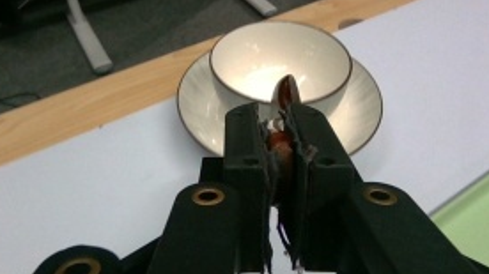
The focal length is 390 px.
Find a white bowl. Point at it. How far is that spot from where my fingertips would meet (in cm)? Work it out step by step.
Where the fingertips would meet: pixel (268, 149), depth ≈ 11.4 cm
White bowl: pixel (270, 48), depth ≈ 35.5 cm
Forward = object depth - fingertip depth = 35.5 - 11.4 = 24.1 cm
Right of the fingertips ≈ 2.2 cm
Down from the fingertips ≈ -7.7 cm
Straight-line distance = sqrt(forward^2 + right^2 + down^2) = sqrt(24.1^2 + 2.2^2 + (-7.7)^2) = 25.4 cm
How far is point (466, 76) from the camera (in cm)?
40.6
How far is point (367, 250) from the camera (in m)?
0.064
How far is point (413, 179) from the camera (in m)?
0.315
